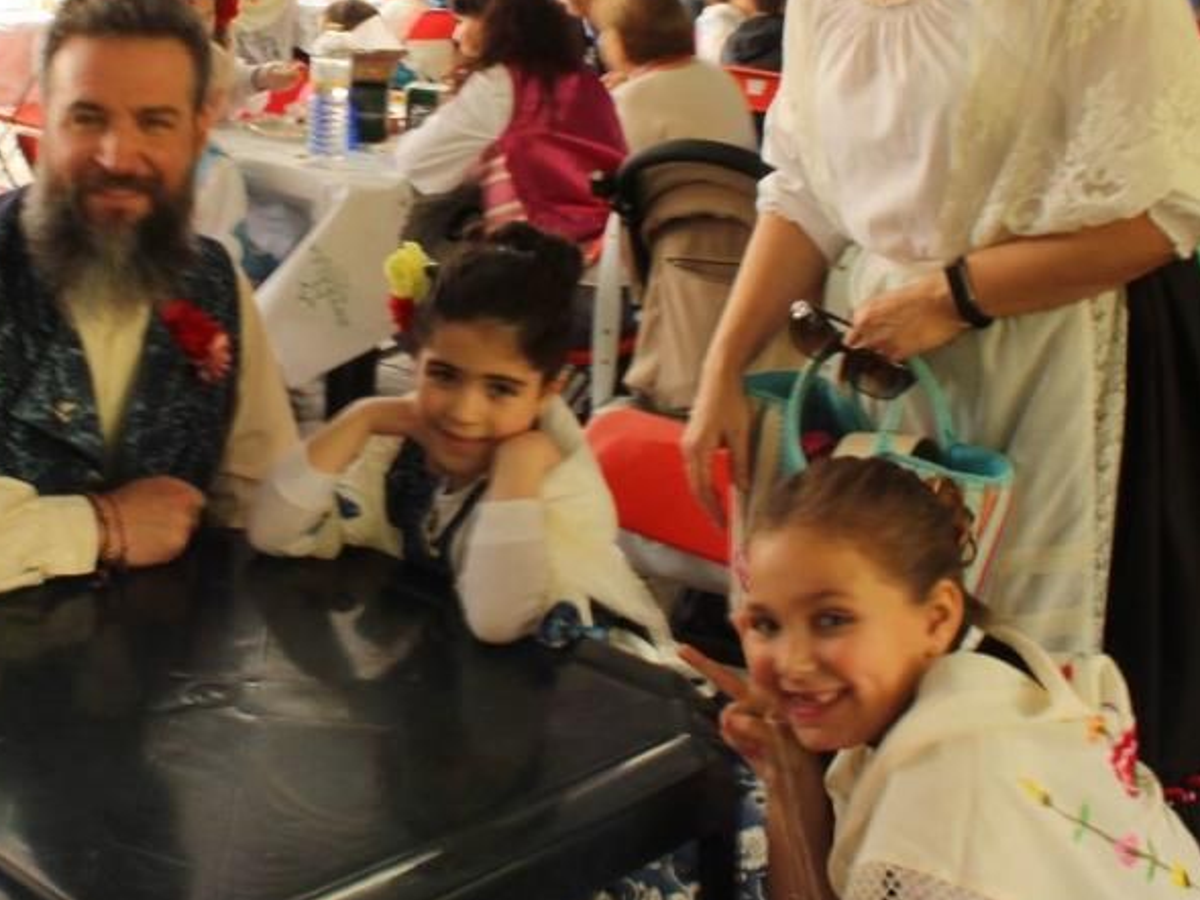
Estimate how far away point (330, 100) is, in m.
5.156
